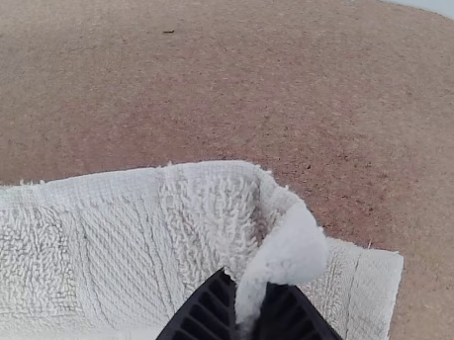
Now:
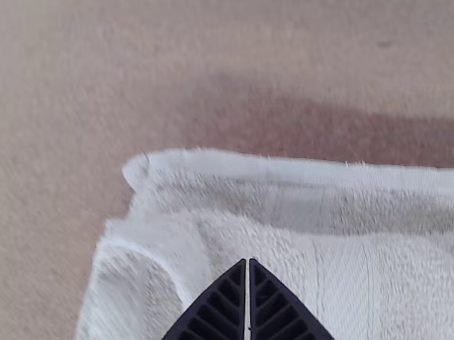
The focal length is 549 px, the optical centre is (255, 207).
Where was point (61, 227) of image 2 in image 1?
out of view
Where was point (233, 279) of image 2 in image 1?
on the gripper
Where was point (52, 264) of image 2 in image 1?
out of view
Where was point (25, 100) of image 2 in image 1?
out of view
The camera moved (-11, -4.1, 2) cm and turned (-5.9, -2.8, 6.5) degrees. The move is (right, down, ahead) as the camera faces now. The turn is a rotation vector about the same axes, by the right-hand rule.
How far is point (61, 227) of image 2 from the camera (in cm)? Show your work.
Match in image 1: out of view, so can't triangulate
Estimated depth ≈ 27.0 cm
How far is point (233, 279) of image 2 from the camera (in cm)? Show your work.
Match in image 1: it moves with the camera, so can't triangulate
Estimated depth ≈ 14.7 cm
